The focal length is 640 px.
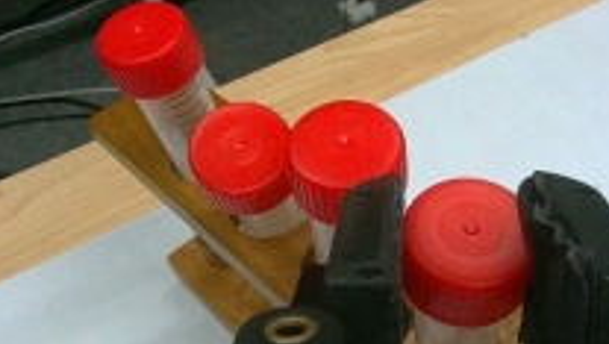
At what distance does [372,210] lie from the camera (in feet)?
0.278

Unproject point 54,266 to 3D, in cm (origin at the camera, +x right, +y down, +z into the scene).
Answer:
(-10.9, 4.2, 30.1)

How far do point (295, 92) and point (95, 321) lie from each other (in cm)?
17.4

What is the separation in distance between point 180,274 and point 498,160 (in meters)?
0.145

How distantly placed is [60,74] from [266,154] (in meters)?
1.622

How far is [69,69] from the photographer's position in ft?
5.356

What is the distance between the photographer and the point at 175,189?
18.3cm

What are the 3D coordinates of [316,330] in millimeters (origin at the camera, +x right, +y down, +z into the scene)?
(1, 17, 70)

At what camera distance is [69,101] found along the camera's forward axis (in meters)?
1.537

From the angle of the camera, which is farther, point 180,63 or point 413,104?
point 413,104

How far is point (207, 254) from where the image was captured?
0.830ft

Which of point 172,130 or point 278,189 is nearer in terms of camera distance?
point 278,189

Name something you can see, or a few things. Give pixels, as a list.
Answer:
- clear tube (460, 269)

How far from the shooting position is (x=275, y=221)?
0.148 metres

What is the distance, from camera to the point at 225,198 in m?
0.109

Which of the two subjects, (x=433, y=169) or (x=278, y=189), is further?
(x=433, y=169)

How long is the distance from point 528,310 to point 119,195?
0.289 m

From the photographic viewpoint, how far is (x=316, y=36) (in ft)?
5.037
